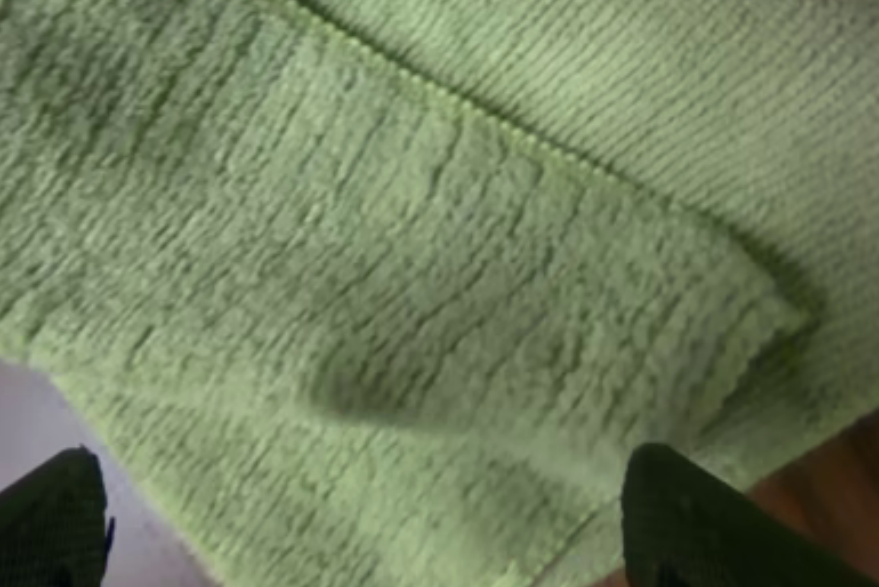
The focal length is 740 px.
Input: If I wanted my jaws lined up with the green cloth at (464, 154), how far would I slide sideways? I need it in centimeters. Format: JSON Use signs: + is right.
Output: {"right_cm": 1.8}
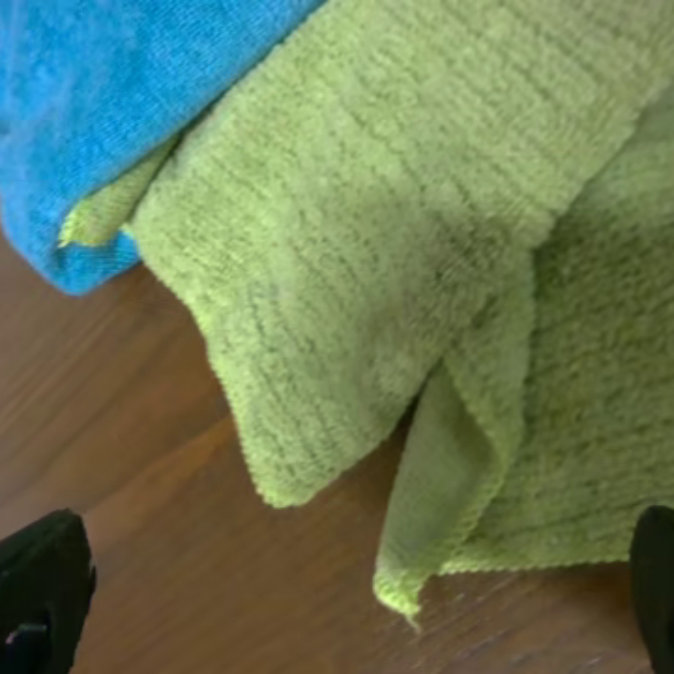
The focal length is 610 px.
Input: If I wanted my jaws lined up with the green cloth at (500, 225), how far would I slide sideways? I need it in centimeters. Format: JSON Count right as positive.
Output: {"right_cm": 3.2}
